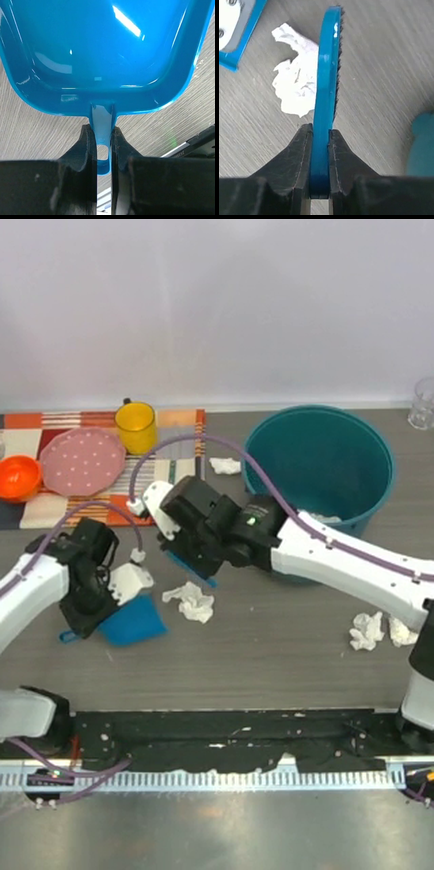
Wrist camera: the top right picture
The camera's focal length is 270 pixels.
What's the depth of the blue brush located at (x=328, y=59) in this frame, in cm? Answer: 14.9 centimeters.
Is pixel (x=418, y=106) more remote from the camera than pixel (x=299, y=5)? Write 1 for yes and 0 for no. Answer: 1
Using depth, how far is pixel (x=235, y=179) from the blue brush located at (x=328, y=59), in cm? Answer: 12.0 centimeters.
